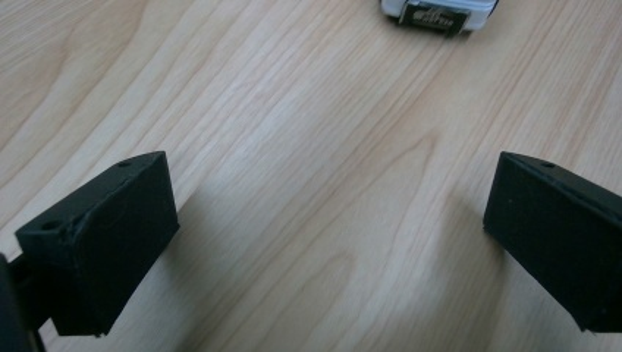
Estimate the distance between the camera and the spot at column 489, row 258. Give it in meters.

~0.093 m

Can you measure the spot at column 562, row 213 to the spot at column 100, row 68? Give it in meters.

~0.147 m

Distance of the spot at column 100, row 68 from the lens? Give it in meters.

~0.116 m

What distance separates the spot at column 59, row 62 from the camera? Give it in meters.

~0.117 m

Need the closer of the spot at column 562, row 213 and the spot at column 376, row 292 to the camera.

The spot at column 562, row 213

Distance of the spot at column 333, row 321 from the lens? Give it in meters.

~0.086 m

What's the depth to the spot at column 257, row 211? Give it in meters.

~0.097 m

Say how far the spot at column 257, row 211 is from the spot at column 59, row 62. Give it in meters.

~0.096 m

